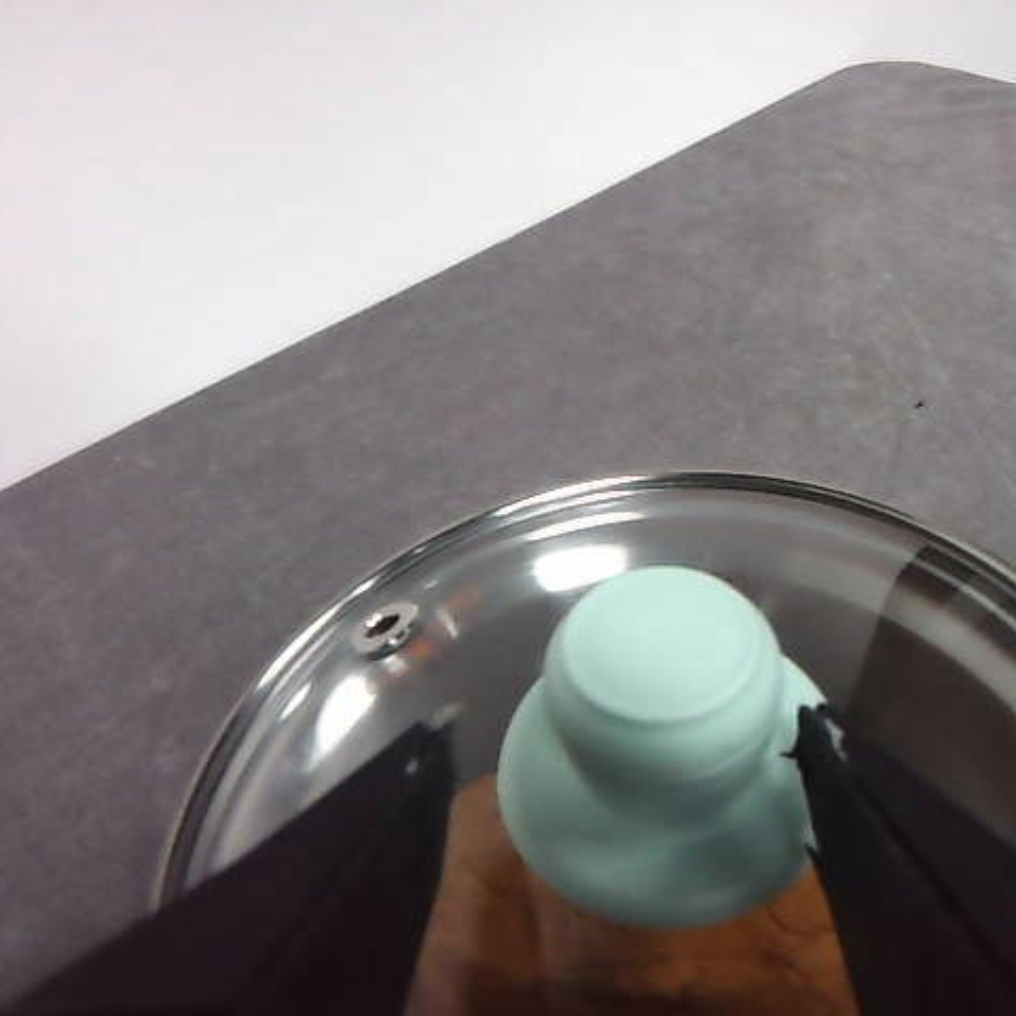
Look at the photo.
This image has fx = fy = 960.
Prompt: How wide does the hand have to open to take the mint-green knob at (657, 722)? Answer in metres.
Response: 0.042 m.

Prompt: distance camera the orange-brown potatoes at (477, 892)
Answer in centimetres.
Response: 15.3 cm.

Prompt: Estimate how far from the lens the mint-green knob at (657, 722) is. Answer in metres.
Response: 0.115 m.

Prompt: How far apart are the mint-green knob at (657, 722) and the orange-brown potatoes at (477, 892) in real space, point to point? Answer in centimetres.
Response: 5.8 cm.

